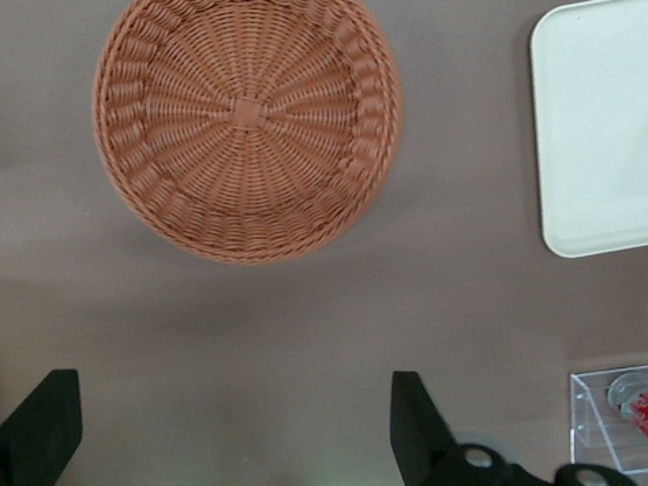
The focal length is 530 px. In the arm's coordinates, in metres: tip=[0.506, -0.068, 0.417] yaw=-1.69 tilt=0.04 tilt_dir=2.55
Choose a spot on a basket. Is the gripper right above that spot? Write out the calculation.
Basket: pixel (246, 86)
Where the gripper would land: (272, 181)
Offset right in the picture ≈ -0.026 m
Offset up in the picture ≈ 0.098 m
Picture right, in the arm's axes = (cos(yaw), sin(yaw)) = (cos(-1.69), sin(-1.69)) = (-0.119, -0.993)
Picture up, in the arm's axes = (-sin(yaw), cos(yaw)) = (0.993, -0.119)
Move = offset right · picture right + offset up · picture up = -0.026 · (-0.119, -0.993) + 0.098 · (0.993, -0.119) = (0.100, 0.014) m
Target = tip + move = (0.506, -0.068) + (0.100, 0.014) = (0.606, -0.054) m
Length of the move = √(0.100² + 0.014²) = 0.101 m
Lined up (within 0.02 m)? 0.101 ≥ 0.02, so no
